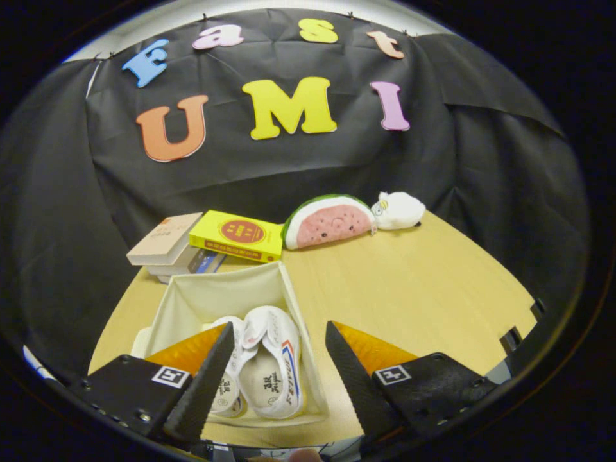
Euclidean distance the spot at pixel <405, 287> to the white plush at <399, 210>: 30.6 cm.
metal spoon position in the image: Not visible.
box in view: 1.
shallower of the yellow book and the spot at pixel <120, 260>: The yellow book.
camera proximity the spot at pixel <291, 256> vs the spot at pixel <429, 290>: The spot at pixel <429, 290>.
